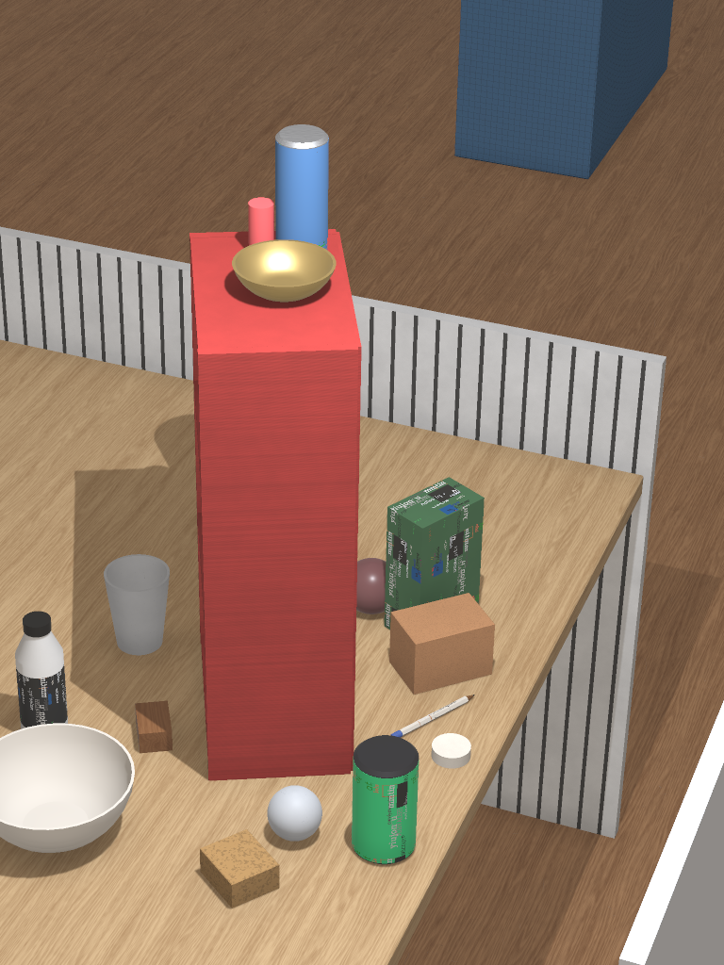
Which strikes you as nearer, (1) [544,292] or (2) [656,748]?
(2) [656,748]

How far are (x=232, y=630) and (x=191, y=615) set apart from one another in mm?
361

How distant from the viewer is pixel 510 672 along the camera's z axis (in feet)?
8.538

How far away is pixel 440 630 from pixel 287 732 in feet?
0.779

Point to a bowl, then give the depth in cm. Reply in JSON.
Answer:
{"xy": [284, 269], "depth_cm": 228.7}

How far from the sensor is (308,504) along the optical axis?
2.255 metres

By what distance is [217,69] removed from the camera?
5.683 m

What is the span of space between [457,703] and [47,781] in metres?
0.464

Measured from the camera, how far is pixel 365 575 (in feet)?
8.709

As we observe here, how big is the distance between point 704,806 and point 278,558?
0.559 m

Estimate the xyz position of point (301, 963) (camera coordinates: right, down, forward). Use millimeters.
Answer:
(-59, 465, 2206)

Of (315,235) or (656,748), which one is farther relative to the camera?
(656,748)

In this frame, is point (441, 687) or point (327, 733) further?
point (441, 687)

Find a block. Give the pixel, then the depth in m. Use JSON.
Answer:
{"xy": [154, 727], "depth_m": 2.466}

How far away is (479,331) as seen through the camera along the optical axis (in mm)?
2941

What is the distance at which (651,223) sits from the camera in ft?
16.368

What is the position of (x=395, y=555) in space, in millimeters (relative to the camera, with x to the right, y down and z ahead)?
(38, 83, 2604)

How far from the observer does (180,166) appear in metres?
5.198

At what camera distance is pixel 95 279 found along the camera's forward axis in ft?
10.243
